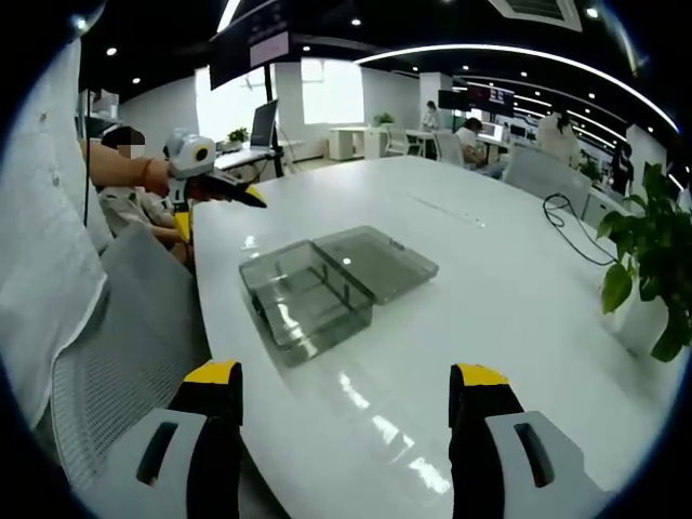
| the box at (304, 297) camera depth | 12.1 in |
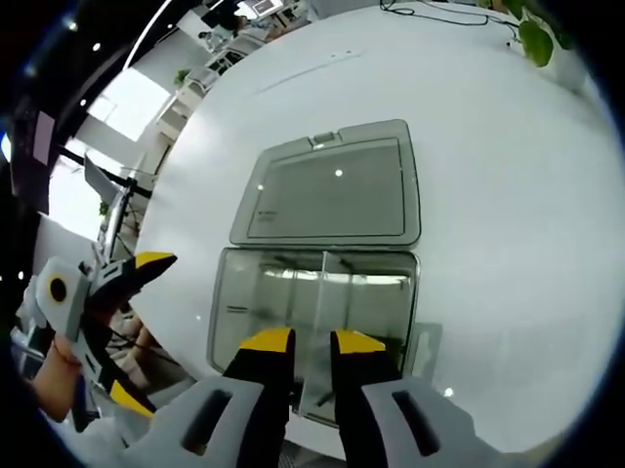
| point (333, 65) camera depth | 11.0 in |
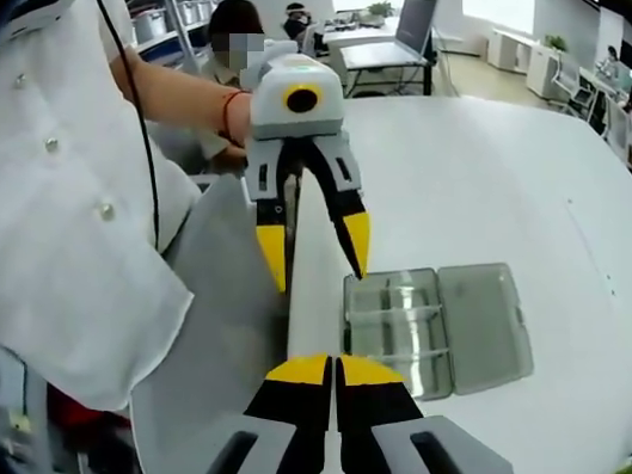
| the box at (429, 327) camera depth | 11.1 in |
